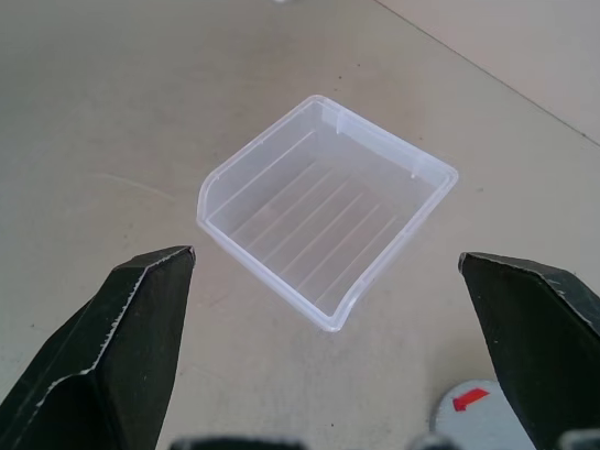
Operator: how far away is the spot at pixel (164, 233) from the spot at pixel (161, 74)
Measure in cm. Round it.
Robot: Approx. 15 centimetres
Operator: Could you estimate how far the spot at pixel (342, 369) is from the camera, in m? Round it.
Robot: Approx. 0.21 metres
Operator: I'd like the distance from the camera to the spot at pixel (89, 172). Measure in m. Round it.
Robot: Approx. 0.28 metres
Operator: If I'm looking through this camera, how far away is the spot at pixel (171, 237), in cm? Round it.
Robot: Approx. 25 centimetres
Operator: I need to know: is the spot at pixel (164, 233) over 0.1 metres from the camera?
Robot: Yes
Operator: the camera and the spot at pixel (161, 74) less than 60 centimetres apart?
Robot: Yes
